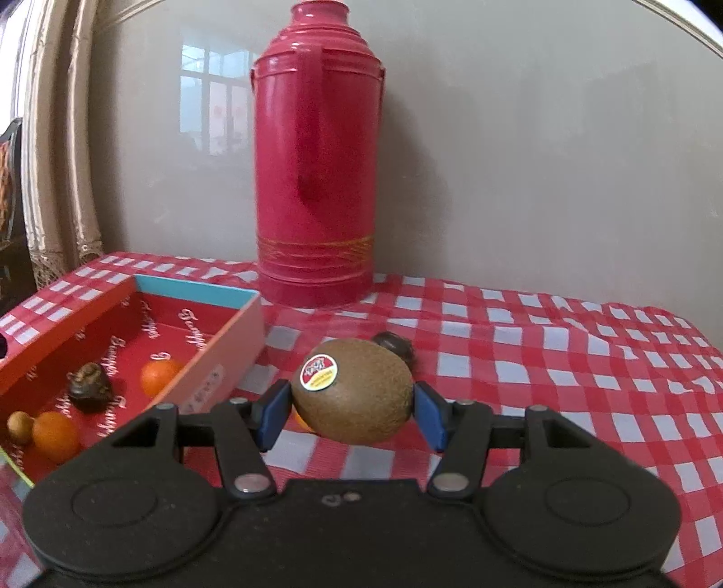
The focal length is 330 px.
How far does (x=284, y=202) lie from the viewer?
0.335 meters

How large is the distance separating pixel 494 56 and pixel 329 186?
0.309m

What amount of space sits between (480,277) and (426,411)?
41.0 centimetres

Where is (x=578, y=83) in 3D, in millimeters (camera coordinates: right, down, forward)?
(321, -316, 314)

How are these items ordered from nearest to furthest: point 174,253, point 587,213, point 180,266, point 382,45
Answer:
point 382,45
point 587,213
point 180,266
point 174,253

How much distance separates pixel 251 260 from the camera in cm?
55.6

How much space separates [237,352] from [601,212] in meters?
0.511

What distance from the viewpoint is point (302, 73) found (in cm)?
23.6

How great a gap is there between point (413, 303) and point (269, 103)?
28.3 centimetres

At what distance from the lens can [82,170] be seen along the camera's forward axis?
48.6 centimetres

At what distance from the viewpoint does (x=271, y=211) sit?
349 millimetres

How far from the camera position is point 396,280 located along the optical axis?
18.13 inches

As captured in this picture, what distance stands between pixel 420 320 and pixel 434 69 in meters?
0.340

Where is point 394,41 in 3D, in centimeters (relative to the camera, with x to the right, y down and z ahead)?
(5.9, -36.7, 35.8)

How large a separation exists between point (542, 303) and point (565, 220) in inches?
5.10

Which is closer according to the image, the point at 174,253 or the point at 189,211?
the point at 189,211

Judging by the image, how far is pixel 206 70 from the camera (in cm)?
42.5

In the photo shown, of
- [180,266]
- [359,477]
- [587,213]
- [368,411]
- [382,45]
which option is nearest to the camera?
[368,411]

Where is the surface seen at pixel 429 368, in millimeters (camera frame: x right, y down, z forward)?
(70, 55, 292)

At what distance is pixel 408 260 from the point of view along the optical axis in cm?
49.3

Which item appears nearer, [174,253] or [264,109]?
[264,109]

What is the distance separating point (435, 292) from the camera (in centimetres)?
43.0
